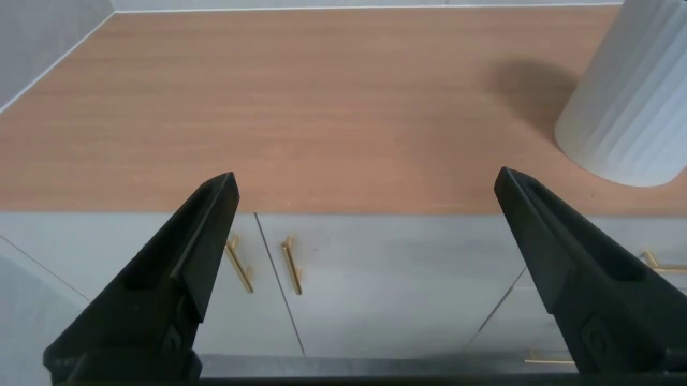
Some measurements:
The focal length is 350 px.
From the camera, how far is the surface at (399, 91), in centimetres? About 58.6 cm.
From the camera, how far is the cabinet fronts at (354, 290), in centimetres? About 64.7 cm.
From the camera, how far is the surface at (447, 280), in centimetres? About 60.6 cm.
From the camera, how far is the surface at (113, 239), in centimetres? About 48.6 cm.
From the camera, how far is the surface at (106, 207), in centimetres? About 42.7 cm.
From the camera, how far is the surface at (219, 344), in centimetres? About 98.7 cm.
